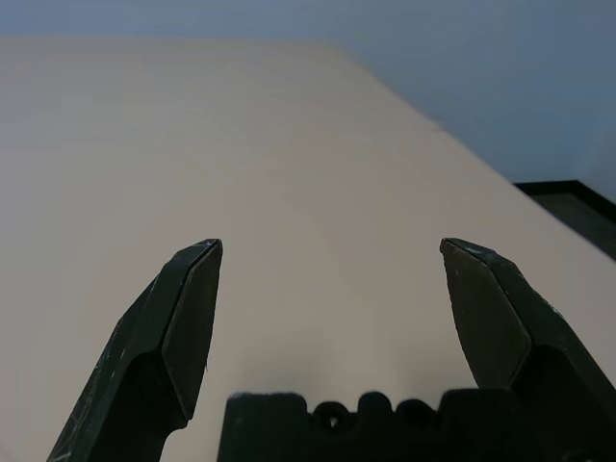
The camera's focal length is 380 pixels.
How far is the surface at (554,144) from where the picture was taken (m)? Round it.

The depth is 1.26 m.

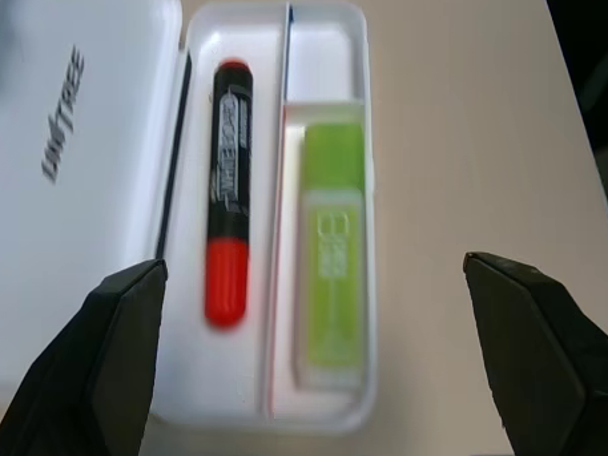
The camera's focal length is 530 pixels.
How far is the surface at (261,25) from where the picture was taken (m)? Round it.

The depth is 0.27 m.

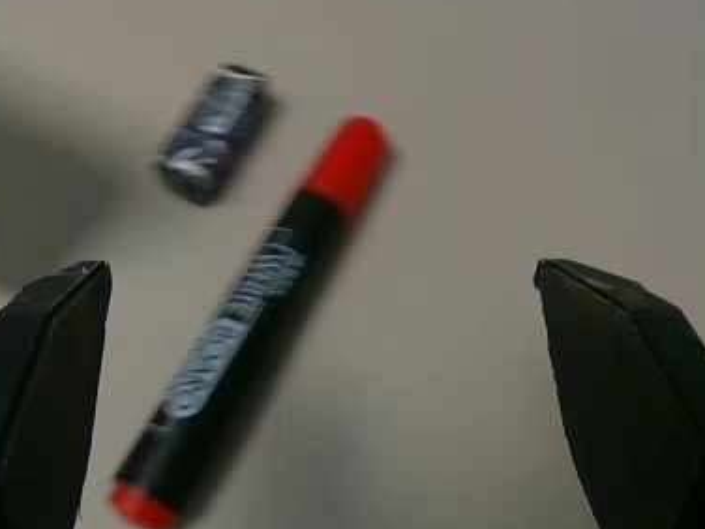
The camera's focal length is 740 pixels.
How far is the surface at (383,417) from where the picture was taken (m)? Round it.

The depth is 0.18 m.

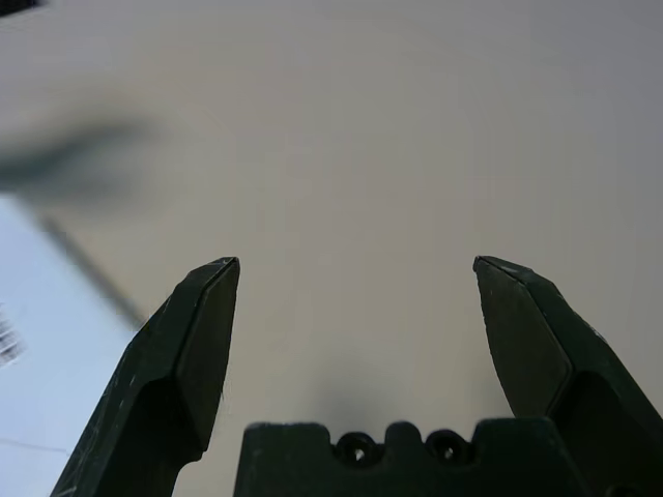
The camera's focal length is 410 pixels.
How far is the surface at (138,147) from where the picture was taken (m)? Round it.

The depth is 0.32 m.

